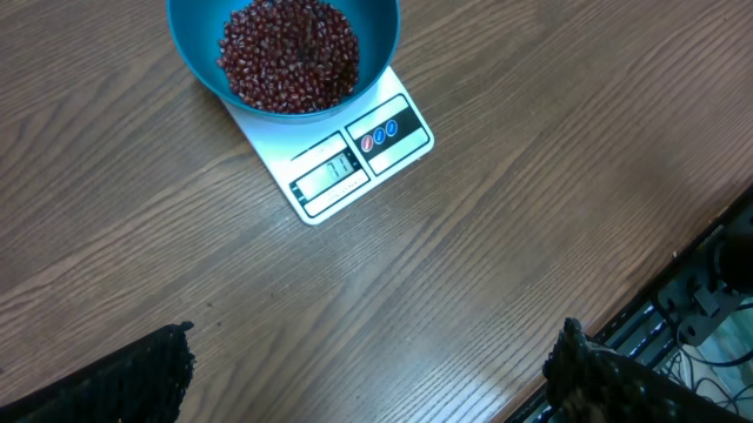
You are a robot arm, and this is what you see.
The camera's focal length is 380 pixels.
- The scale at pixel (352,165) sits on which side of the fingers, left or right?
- Left.
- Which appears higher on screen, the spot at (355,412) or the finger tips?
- The finger tips.
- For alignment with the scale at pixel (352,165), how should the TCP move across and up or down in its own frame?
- Left 2.4 cm, then down 4.7 cm.
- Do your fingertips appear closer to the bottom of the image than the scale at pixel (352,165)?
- Yes.
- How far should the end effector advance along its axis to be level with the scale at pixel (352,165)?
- 27.1 cm.
